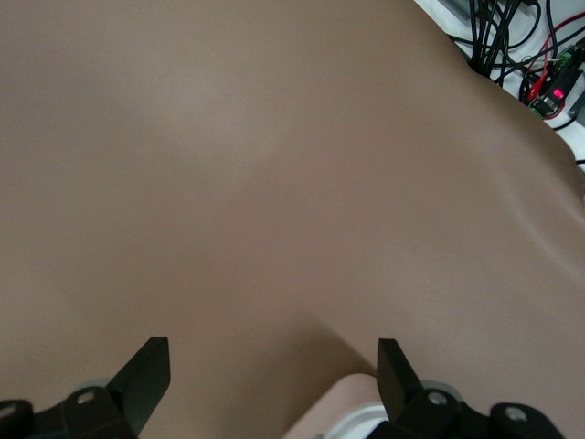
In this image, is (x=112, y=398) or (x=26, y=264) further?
(x=26, y=264)

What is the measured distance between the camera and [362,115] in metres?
0.520

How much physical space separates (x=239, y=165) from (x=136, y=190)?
0.157 m

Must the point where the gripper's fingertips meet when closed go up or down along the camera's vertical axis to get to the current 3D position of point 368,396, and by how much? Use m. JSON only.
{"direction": "down", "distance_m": 0.145}

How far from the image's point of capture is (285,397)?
0.532 meters

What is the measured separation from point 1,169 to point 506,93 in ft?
2.470

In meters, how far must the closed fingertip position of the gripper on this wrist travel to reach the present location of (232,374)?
0.410

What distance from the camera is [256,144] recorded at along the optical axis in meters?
0.519

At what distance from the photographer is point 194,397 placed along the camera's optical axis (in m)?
0.530

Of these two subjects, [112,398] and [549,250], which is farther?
[549,250]

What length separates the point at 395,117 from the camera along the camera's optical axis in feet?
1.707

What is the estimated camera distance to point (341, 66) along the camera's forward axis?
1.695ft

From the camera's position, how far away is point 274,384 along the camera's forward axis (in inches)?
20.92

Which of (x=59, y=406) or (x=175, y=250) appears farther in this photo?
(x=175, y=250)

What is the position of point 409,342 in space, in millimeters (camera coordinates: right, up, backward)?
(173, -179, -532)

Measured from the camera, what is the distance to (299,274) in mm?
526

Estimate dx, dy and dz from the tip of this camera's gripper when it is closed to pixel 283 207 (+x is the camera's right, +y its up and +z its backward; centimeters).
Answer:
(-0.7, 8.6, -35.8)

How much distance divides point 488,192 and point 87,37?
2.073 feet

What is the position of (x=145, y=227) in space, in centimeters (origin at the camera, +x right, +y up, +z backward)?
(-22.1, -0.6, -52.1)

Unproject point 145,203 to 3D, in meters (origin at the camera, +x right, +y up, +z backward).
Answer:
(-0.220, 0.029, -0.520)

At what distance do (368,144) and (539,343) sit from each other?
0.399 meters

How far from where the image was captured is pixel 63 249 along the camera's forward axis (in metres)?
0.520

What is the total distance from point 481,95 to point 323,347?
443 millimetres

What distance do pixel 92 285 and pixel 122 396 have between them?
0.477m

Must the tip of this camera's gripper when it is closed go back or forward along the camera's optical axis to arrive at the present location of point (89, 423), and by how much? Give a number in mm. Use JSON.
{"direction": "back", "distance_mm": 73}
